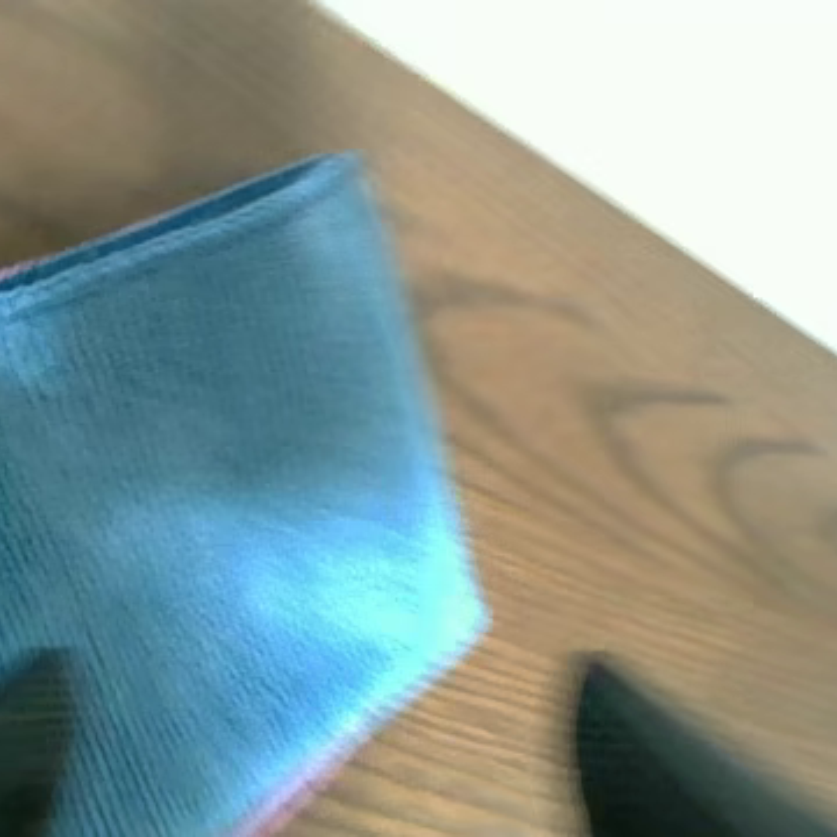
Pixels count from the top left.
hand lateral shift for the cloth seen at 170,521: left by 1.0 inches
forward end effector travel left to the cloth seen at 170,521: 1.8 inches
